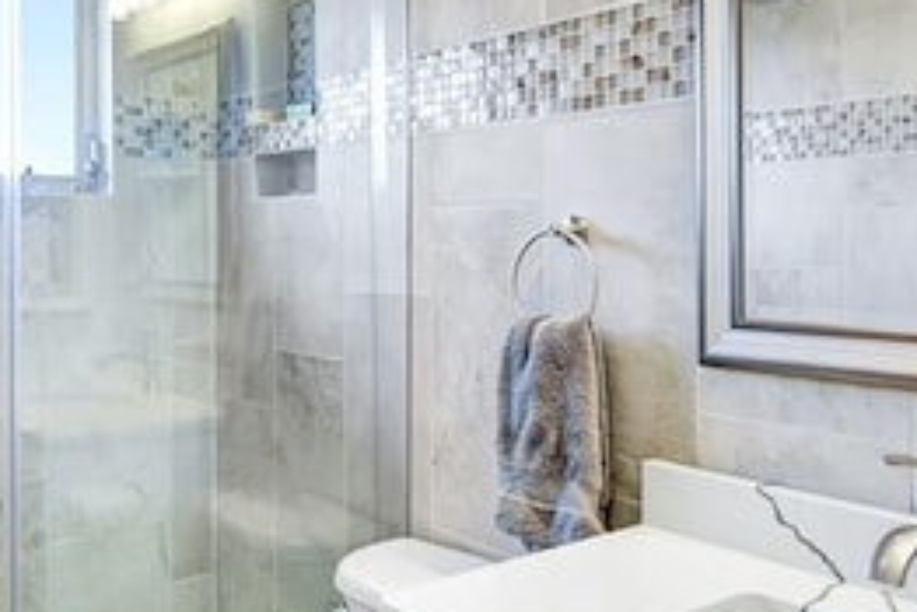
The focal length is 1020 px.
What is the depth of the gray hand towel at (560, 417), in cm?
157.9
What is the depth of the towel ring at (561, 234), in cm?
164.8
